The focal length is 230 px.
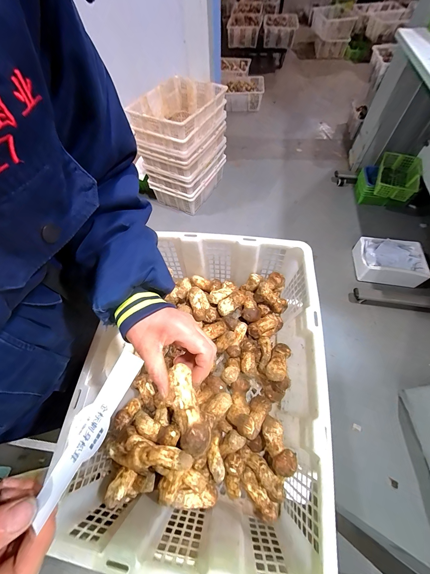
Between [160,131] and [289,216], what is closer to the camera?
[160,131]

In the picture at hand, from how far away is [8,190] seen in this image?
0.135 m

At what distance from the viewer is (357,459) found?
934 millimetres

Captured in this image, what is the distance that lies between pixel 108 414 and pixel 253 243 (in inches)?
14.60

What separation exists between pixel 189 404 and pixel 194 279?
33.9 cm

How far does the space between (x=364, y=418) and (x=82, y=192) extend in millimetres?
1243

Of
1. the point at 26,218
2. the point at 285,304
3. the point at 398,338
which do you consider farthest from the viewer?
the point at 398,338

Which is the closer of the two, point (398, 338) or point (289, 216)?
point (398, 338)

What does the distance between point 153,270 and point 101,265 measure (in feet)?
0.187

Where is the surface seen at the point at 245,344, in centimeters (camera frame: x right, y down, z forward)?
(6.0, 11.3, 46.6)

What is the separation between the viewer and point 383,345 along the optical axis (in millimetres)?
1064

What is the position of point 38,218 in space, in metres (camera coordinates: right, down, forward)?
(-0.124, -0.048, 0.160)

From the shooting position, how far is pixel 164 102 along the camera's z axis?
4.365 feet

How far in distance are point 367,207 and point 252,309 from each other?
1.625 metres

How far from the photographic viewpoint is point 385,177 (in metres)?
1.594

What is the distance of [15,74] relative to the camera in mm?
113

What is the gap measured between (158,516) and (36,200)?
0.432m

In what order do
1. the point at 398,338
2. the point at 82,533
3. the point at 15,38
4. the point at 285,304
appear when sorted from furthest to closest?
the point at 398,338
the point at 285,304
the point at 82,533
the point at 15,38

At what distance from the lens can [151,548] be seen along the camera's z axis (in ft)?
0.960

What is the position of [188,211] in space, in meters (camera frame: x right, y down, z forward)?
(-0.178, -0.504, 1.534)

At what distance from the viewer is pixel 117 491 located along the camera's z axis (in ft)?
1.176

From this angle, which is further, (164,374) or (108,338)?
(108,338)

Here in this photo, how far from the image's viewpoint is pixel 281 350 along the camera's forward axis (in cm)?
44.5
